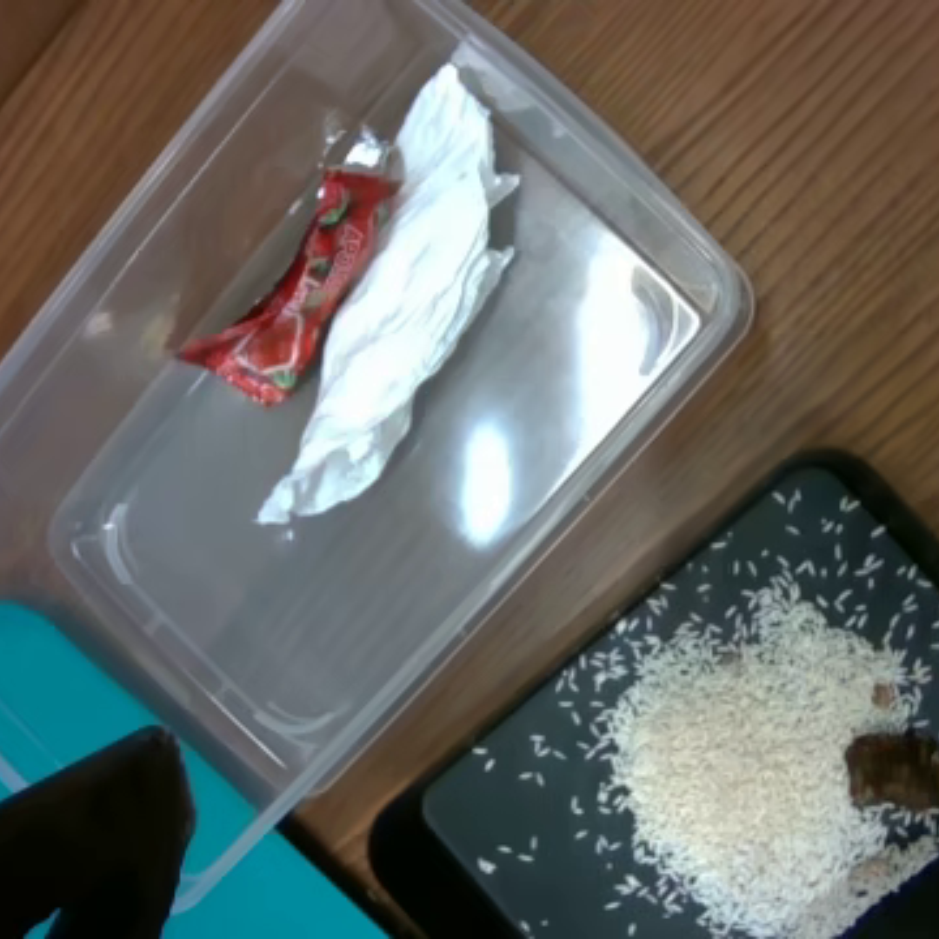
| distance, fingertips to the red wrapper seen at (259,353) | 32.5 centimeters |
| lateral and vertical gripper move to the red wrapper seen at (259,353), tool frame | left 14.8 centimeters, down 3.8 centimeters |
